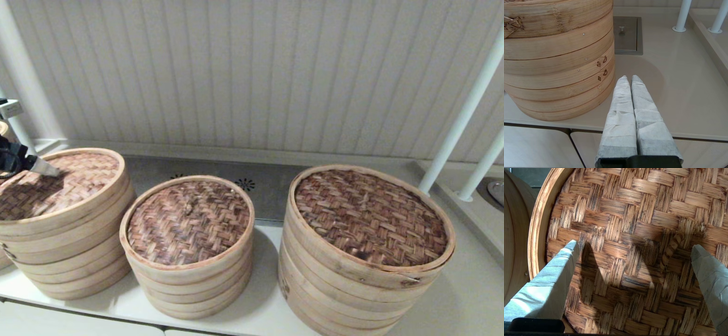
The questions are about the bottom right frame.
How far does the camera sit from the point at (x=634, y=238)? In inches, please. Around 5.4 in.
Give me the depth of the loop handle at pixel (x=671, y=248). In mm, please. Around 133 mm.
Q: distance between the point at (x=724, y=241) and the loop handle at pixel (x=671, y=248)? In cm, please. Around 4.7 cm.
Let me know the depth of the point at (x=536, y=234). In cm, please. Around 14.4 cm.
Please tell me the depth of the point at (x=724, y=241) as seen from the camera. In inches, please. Around 5.1 in.
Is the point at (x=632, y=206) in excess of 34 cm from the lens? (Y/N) N.
